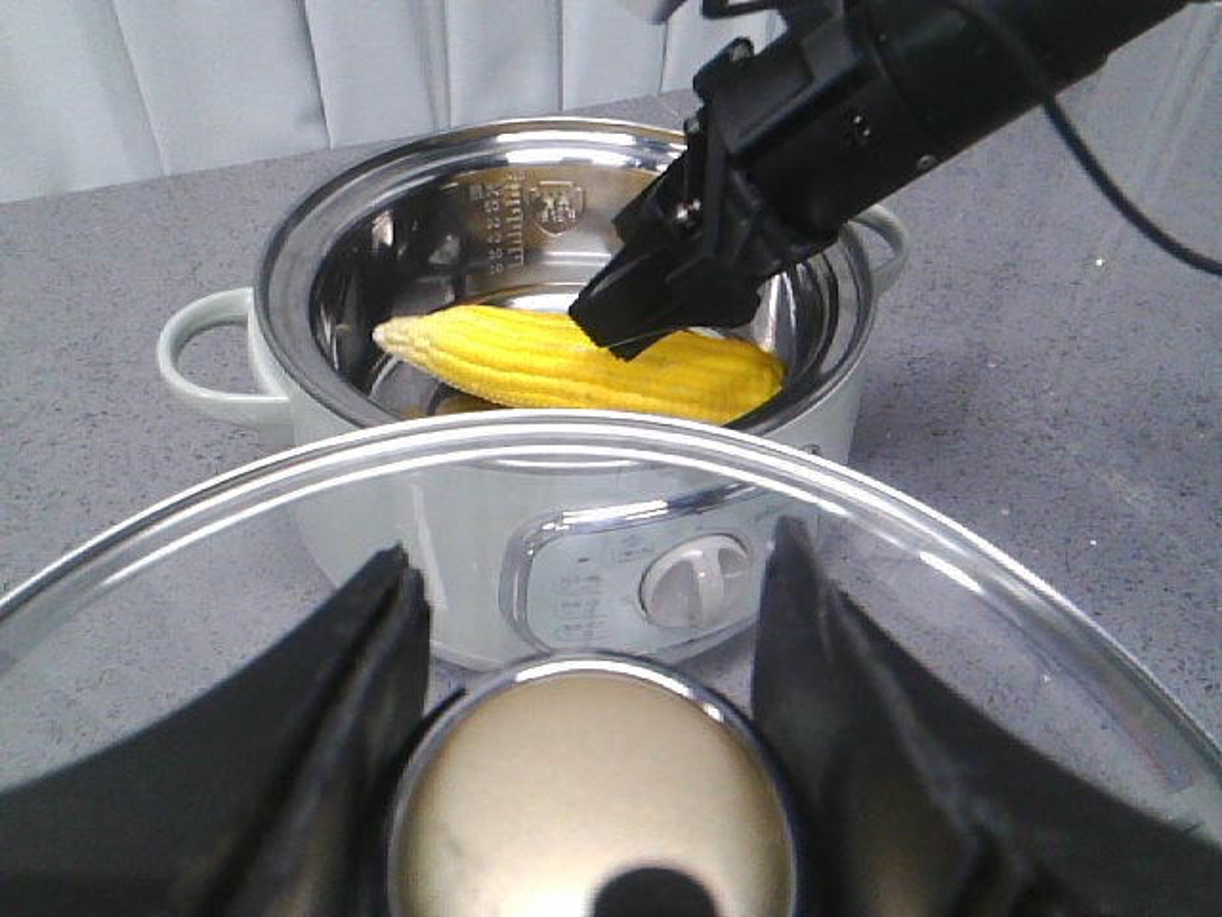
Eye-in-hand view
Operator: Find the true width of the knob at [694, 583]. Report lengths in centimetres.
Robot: 3.6 centimetres
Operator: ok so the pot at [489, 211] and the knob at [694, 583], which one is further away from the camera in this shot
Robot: The pot
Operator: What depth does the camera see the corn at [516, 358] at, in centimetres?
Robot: 36.6 centimetres
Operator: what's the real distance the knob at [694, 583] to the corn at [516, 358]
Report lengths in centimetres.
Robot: 11.6 centimetres
